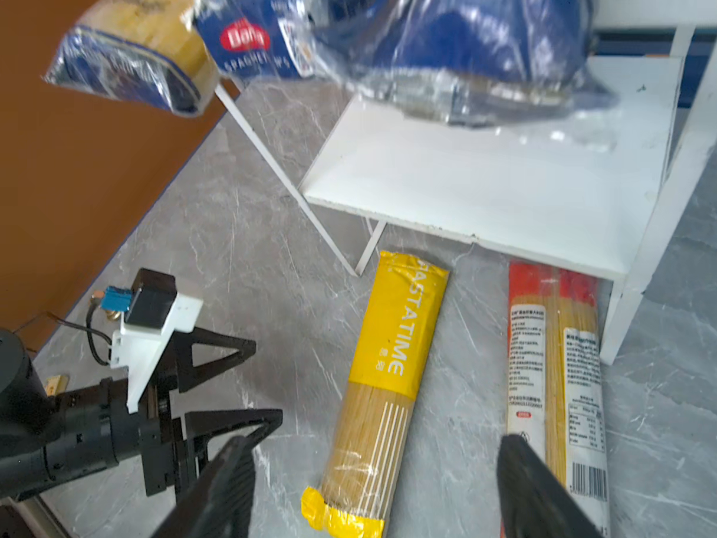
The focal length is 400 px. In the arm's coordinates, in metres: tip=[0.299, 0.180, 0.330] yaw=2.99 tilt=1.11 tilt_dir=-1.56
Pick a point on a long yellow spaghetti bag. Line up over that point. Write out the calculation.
Long yellow spaghetti bag: pixel (345, 508)
Where the gripper would land: (495, 515)
Offset right in the image ~ -0.124 m
Offset up in the image ~ 0.003 m
Image right, in the arm's axes = (cos(yaw), sin(yaw)) = (cos(2.99), sin(2.99)) = (-0.989, 0.151)
Image up, in the arm's axes = (-sin(yaw), cos(yaw)) = (-0.151, -0.989)
Move = offset right * image right + offset up * image up = -0.124 * (-0.989, 0.151) + 0.003 * (-0.151, -0.989) = (0.122, -0.022) m
New position = tip + move = (0.299, 0.180) + (0.122, -0.022) = (0.421, 0.158) m
Length of the move = sqrt(0.122**2 + (-0.022)**2) = 0.124 m
Lined up already (within 0.02 m)? 0.124 >= 0.02, so no
